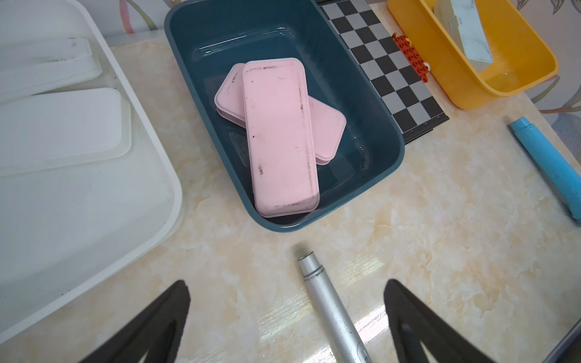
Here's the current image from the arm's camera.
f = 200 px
Let's figure out how wide the top pink case seen at 281,149 is.
=> 0.087 m.
How far does the top pink case seen at 281,149 extend at its longest?
=> 0.199 m.
Which is the closer of the two, the top pink case seen at 281,149 or the dark blue bin seen at 221,33?
=> The top pink case.
Taking depth into account, what's the distance between the top pink case seen at 281,149 and the dark blue bin seen at 221,33?
=> 0.240 m.
